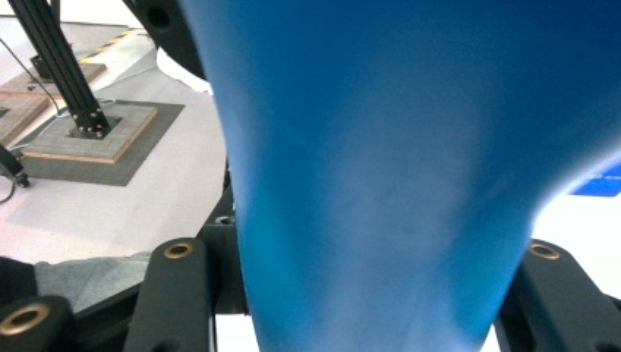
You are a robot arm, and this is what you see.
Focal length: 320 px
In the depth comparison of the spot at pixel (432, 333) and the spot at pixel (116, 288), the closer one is the spot at pixel (432, 333).
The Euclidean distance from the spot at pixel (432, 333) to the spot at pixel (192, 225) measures 118.4 centimeters.
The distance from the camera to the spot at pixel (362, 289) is 6.1 centimeters.
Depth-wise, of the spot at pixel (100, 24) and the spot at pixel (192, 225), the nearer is the spot at pixel (192, 225).
